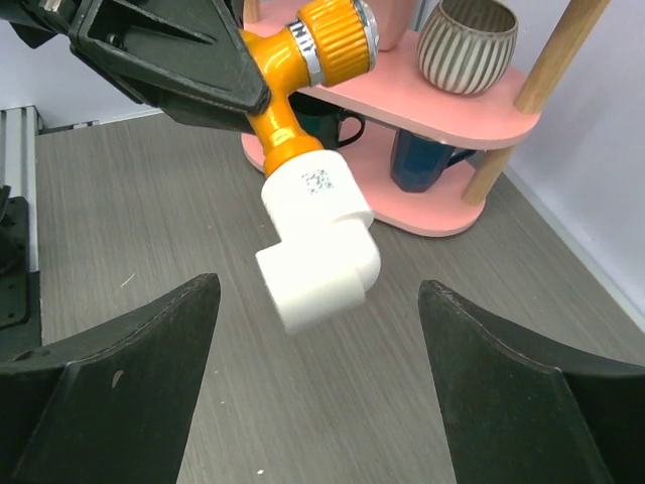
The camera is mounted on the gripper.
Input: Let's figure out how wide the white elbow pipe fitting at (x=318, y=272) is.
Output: 47 mm
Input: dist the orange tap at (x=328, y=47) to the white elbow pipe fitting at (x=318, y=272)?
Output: 99 mm
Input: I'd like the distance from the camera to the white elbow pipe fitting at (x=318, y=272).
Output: 139 mm
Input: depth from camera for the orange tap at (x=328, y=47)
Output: 169 mm
